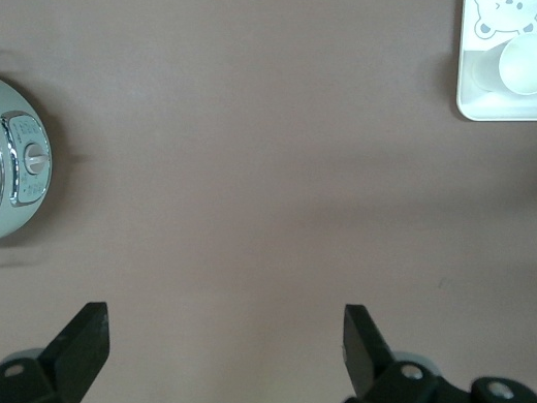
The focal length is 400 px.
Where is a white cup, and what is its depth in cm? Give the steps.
Position in the image: (522, 66)
Endpoints: (516, 36), (516, 93)
Span in the image = 93 - 36 = 57 px
Actual span ≈ 7.3 cm
Distance from the camera = focal length · actual span / span in the image = 400 · 7.3 / 57 = 51.2 cm
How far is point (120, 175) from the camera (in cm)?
60.3
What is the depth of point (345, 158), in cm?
60.1
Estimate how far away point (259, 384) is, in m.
0.657
